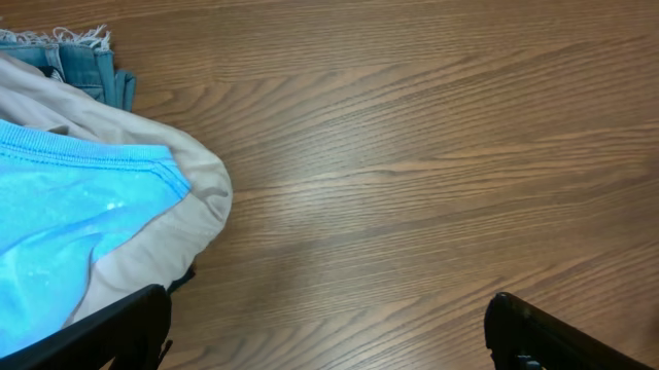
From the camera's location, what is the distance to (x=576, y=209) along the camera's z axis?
0.44 meters

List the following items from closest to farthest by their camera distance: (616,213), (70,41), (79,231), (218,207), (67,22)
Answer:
(79,231) < (218,207) < (70,41) < (67,22) < (616,213)

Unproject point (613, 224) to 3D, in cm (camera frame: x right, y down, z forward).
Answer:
(38.1, 5.2, 44.6)

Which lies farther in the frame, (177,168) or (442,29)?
(442,29)

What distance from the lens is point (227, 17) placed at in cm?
38.2

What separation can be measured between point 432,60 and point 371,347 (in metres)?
0.36

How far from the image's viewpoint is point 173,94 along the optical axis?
370 mm

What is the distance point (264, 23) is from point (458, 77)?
0.25 m

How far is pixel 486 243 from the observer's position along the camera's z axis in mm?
417

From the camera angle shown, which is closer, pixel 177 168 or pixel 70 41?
pixel 177 168

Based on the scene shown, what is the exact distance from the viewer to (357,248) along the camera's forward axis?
39.3 cm

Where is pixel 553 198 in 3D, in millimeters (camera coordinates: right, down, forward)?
(292, 17, 434)

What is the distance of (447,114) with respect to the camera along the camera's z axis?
41.7cm

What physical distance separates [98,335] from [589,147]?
0.55m

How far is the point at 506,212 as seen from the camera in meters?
0.42

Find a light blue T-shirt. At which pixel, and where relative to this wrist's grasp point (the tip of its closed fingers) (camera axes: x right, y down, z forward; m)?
[57,231], offset (-0.195, -0.001, 0.141)

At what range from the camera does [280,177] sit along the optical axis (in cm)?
38.4

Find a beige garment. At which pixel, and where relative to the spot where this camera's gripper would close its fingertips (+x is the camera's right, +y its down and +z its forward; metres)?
[196, 190], offset (-0.117, -0.030, 0.199)

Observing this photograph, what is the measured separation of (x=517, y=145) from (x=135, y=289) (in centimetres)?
45.0
